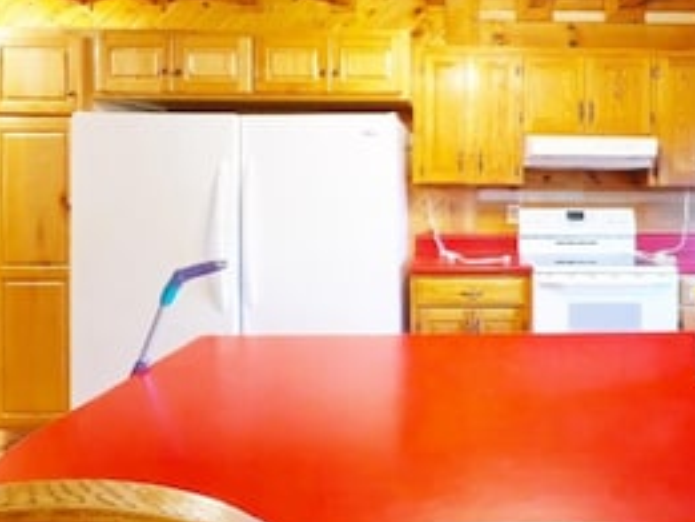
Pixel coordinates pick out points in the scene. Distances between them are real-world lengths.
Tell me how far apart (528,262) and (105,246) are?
6.52 feet

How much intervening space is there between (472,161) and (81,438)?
2792 millimetres

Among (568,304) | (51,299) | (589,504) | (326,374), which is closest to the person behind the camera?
(589,504)

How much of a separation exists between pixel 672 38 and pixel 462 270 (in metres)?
1.81

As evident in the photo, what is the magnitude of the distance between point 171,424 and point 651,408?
0.79 metres

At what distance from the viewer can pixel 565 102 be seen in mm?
3580

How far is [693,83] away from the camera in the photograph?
3491 mm

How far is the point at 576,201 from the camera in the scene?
384cm

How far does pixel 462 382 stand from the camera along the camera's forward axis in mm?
1430

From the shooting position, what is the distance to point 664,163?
3.54m

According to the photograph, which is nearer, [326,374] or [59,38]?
[326,374]

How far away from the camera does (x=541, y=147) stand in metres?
3.51

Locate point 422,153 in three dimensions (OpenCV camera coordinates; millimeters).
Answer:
(406, -570, 3690)

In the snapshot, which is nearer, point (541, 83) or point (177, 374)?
point (177, 374)

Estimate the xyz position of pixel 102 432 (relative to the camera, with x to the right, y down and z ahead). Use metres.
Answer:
(-0.36, 0.25, 1.23)

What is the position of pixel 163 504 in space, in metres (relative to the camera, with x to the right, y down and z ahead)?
(-0.13, 0.18, 0.62)

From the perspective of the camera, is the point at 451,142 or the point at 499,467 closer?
the point at 499,467

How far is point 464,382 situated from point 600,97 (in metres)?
2.62

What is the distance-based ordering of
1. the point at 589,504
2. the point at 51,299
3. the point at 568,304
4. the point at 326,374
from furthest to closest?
the point at 51,299
the point at 568,304
the point at 326,374
the point at 589,504

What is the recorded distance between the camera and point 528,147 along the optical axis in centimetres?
356

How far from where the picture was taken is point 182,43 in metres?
3.71

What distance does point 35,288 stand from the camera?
3861mm

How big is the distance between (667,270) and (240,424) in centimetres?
260
